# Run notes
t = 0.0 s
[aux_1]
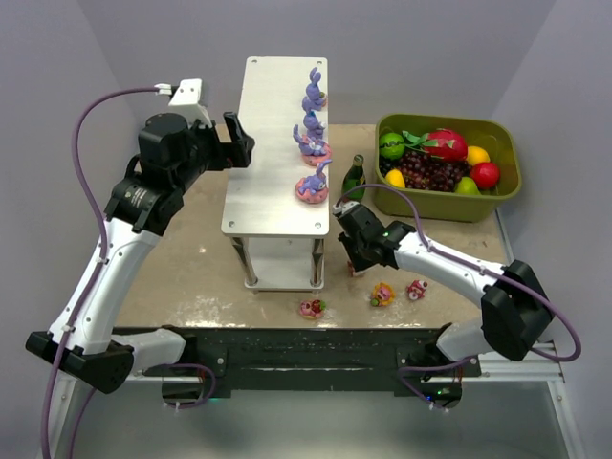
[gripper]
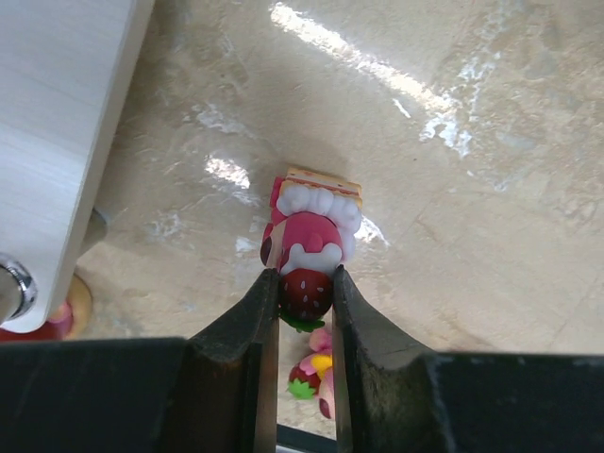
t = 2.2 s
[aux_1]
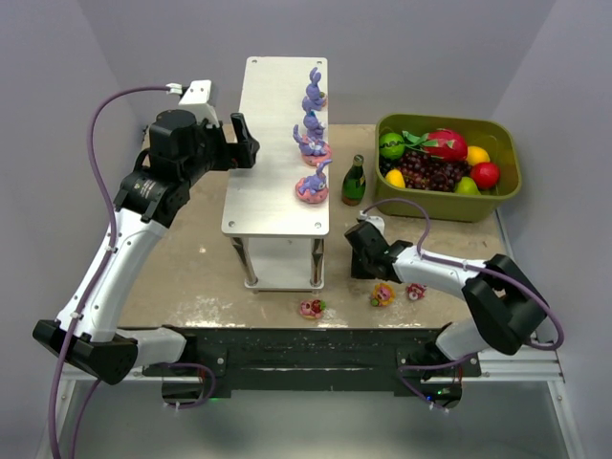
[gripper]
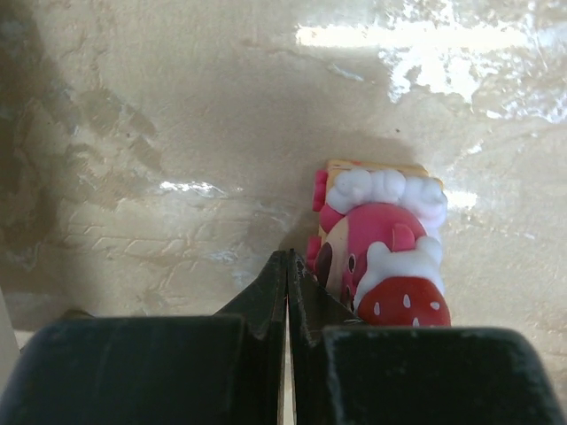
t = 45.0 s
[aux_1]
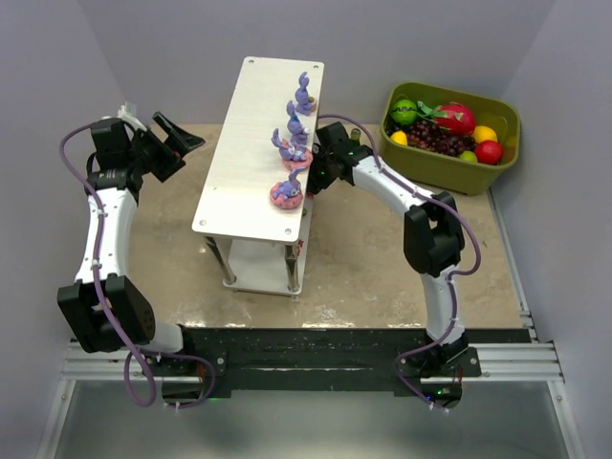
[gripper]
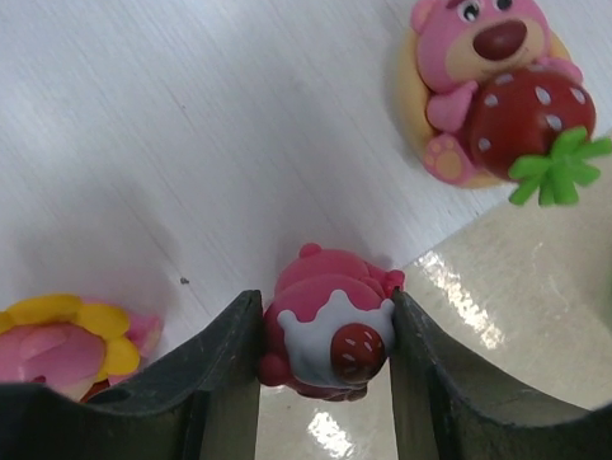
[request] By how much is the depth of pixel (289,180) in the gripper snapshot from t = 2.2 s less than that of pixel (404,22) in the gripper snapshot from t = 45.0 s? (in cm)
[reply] 2.3 centimetres.
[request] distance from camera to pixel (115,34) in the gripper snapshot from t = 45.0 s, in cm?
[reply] Approx. 16.9 centimetres.
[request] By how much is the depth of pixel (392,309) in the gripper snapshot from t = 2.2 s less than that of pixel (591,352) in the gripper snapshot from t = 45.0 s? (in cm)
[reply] 14.6 centimetres.
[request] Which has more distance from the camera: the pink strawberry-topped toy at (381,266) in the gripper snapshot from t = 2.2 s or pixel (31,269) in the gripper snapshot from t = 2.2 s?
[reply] Pixel (31,269) in the gripper snapshot from t = 2.2 s.
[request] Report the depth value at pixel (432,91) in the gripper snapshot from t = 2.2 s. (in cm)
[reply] Approx. 12.2 centimetres.
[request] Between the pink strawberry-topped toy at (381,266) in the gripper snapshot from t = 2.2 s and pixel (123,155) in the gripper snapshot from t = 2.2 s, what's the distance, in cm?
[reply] Approx. 11.3 centimetres.
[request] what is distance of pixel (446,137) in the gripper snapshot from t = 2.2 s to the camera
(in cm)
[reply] Approx. 12.7 centimetres.
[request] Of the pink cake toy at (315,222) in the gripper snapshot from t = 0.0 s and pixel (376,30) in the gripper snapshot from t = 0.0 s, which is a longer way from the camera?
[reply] Pixel (376,30) in the gripper snapshot from t = 0.0 s.
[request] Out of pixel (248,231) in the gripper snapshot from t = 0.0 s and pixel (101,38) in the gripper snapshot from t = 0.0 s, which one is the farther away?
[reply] Pixel (248,231) in the gripper snapshot from t = 0.0 s.
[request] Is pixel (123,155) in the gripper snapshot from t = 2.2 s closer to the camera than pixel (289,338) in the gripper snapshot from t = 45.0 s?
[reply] No.
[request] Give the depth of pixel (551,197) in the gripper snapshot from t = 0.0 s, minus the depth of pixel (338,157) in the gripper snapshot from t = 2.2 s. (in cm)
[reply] 7.8 centimetres.
